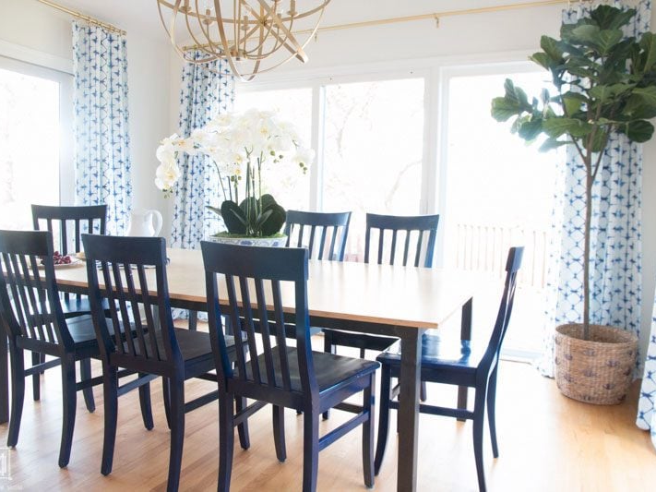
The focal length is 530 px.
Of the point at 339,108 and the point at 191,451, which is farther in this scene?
the point at 339,108

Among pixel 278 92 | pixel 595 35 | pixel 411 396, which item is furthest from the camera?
pixel 278 92

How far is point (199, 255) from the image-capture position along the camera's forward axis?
2942mm

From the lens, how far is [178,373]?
1955 millimetres

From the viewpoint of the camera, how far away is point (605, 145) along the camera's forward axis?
2.91m

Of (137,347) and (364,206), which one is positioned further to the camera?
(364,206)

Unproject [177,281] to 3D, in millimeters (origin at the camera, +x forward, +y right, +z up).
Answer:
(2156, -609, -142)

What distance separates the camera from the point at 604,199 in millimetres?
3248

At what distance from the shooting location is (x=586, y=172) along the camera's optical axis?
3158mm

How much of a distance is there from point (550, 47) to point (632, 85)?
522 millimetres

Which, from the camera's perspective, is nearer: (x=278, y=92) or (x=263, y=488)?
(x=263, y=488)

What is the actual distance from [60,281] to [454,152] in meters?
2.79

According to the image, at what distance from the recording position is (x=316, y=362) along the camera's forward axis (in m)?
2.01

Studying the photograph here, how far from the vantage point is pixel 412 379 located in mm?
1667

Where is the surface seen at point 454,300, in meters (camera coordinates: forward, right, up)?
(1.89, 0.45, -0.19)

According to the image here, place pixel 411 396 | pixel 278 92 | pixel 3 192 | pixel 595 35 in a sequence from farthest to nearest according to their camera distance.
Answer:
pixel 278 92 > pixel 3 192 > pixel 595 35 > pixel 411 396

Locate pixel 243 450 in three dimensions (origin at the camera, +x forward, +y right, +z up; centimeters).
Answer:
(237, -38, -91)

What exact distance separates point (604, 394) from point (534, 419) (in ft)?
1.60

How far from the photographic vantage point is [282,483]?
6.87 ft

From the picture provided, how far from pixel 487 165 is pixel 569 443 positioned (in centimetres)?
200

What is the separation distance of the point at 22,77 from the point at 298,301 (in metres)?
3.28

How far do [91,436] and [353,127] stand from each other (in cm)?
290

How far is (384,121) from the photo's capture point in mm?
4144
